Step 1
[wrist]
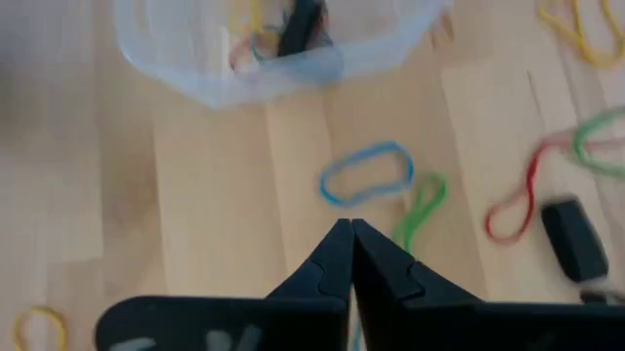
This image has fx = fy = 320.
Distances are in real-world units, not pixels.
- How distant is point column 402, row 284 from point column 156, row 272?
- 9.1in
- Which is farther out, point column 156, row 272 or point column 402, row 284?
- point column 156, row 272
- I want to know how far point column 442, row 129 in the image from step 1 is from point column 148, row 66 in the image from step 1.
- 9.7in
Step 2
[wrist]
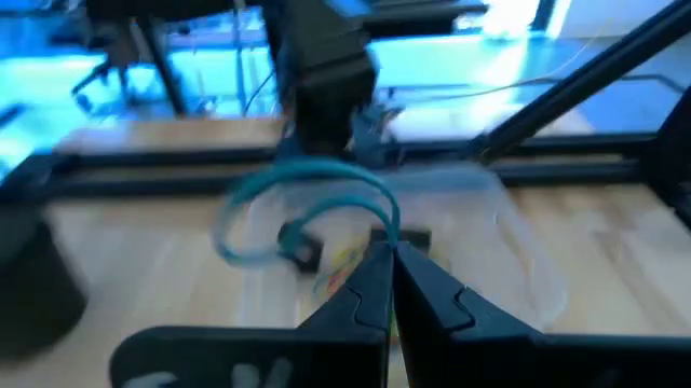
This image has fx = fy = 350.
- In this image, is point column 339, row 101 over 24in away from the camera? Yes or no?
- no
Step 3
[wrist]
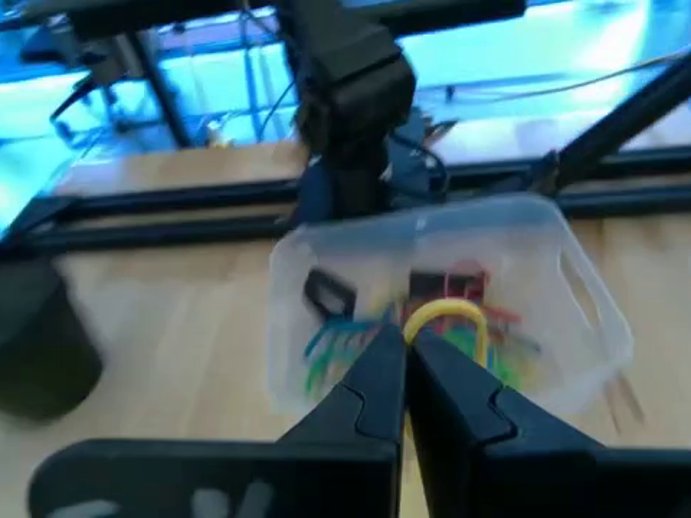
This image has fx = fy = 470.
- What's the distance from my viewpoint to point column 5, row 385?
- 11.6in
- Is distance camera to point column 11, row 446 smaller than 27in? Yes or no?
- yes
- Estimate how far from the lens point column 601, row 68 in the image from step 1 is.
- 9.6in
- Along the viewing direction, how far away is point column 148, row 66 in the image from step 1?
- 10.5in
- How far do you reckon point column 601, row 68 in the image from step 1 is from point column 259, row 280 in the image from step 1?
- 12.2in
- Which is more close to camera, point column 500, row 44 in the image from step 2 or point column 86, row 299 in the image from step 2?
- point column 86, row 299 in the image from step 2
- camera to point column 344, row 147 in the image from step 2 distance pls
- 14.2in
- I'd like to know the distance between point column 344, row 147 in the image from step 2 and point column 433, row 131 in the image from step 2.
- 6.1in
